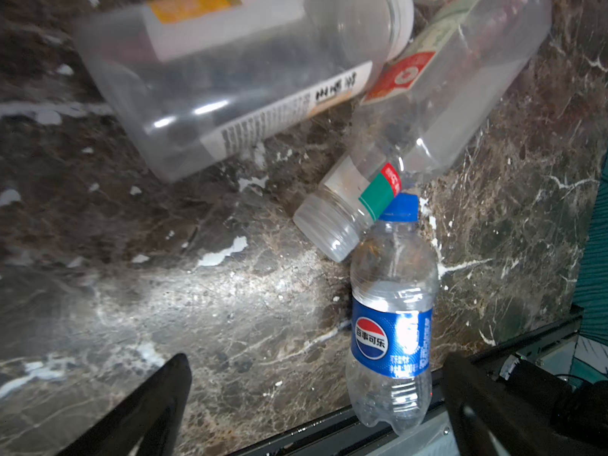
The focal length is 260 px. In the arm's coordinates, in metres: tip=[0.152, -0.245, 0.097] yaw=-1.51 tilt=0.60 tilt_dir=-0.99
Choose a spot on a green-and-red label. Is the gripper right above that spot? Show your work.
Green-and-red label: pixel (385, 187)
Going straight down, the gripper lands at: (248, 283)
Gap right in the picture ≈ 0.067 m
Gap up in the picture ≈ 0.057 m
Picture right, in the arm's axes = (cos(yaw), sin(yaw)) = (cos(-1.51), sin(-1.51)) = (0.061, -0.998)
Picture up, in the arm's axes = (-sin(yaw), cos(yaw)) = (0.998, 0.061)
Move = gap right · picture right + gap up · picture up = 0.067 · (0.061, -0.998) + 0.057 · (0.998, 0.061) = (0.061, -0.063) m
Target = tip + move = (0.152, -0.245) + (0.061, -0.063) = (0.213, -0.308) m
Distance to move = √(0.061² + (-0.063)²) = 0.088 m
Lined up (within 0.02 m)? 0.088 ≥ 0.02, so no
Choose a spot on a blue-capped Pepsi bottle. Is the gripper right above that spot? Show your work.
Blue-capped Pepsi bottle: pixel (395, 282)
Going straight down, the gripper lands at: (248, 283)
Gap right in the picture ≈ 0.081 m
Gap up in the picture ≈ 0.000 m
Picture right, in the arm's axes = (cos(yaw), sin(yaw)) = (cos(-1.51), sin(-1.51)) = (0.061, -0.998)
Picture up, in the arm's axes = (-sin(yaw), cos(yaw)) = (0.998, 0.061)
Move = gap right · picture right + gap up · picture up = 0.081 · (0.061, -0.998) + 0.000 · (0.998, 0.061) = (0.005, -0.081) m
Target = tip + move = (0.152, -0.245) + (0.005, -0.081) = (0.157, -0.326) m
Distance to move = √(0.005² + (-0.081)²) = 0.081 m
Lined up (within 0.02 m)? 0.081 ≥ 0.02, so no
